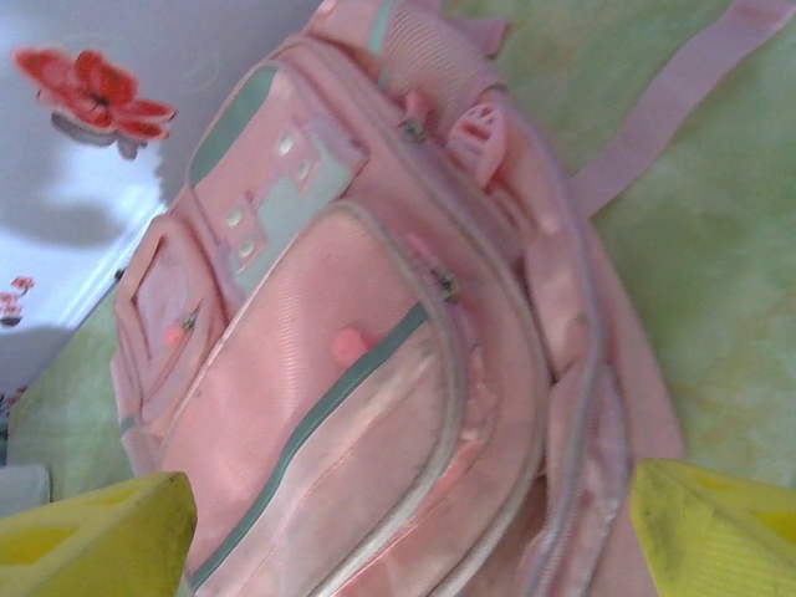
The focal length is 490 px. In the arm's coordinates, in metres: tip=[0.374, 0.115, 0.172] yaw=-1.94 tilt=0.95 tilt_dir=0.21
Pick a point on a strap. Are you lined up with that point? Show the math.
Strap: at (672, 112)
Where the gripper would land if it went straight down: (571, 472)
Gap right in the picture ≈ 0.047 m
Gap up in the picture ≈ 0.162 m
Picture right, in the arm's axes = (cos(yaw), sin(yaw)) = (cos(-1.94), sin(-1.94)) = (-0.361, -0.933)
Picture up, in the arm's axes = (-sin(yaw), cos(yaw)) = (0.933, -0.361)
Move = gap right × picture right + gap up × picture up = 0.047 × (-0.361, -0.933) + 0.162 × (0.933, -0.361) = (0.134, -0.102) m
Target = tip + move = (0.374, 0.115) + (0.134, -0.102) = (0.508, 0.013) m
Distance to move = √(0.134² + (-0.102)²) = 0.168 m
Lined up (within 0.02 m)? 0.168 ≥ 0.02, so no
